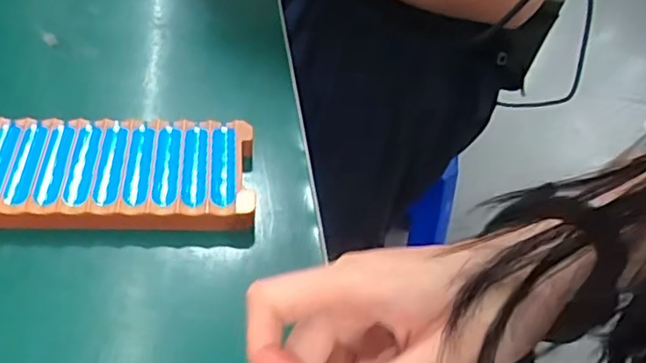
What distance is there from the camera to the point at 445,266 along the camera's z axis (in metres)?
0.208

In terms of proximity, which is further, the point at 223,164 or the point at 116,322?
the point at 223,164

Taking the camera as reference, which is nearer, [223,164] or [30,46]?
[223,164]

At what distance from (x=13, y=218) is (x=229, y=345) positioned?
13.2 cm

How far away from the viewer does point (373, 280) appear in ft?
0.659

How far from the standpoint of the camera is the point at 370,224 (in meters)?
0.794

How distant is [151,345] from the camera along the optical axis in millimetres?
278

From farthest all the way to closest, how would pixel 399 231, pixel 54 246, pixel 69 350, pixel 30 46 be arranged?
pixel 399 231 > pixel 30 46 > pixel 54 246 > pixel 69 350

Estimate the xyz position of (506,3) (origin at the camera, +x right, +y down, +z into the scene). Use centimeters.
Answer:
(15.1, -14.9, 53.8)

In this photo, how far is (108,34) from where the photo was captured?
44.7cm

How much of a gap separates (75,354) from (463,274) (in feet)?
0.573

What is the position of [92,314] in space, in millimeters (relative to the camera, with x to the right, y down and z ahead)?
(-110, 64, 283)

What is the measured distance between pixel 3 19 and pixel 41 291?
252mm

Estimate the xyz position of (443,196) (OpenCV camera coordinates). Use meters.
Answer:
(0.165, 0.022, 0.882)

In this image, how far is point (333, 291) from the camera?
202 millimetres

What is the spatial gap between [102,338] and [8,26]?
10.95 inches

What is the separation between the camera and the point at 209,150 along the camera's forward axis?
361 mm

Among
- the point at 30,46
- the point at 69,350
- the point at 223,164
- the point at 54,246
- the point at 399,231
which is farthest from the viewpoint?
the point at 399,231

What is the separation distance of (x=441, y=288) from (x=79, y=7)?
15.25 inches

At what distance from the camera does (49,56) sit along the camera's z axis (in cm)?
41.9

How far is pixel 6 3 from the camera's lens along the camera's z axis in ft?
1.476

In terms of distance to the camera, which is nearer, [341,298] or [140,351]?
[341,298]

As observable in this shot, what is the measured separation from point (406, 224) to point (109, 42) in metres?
0.556
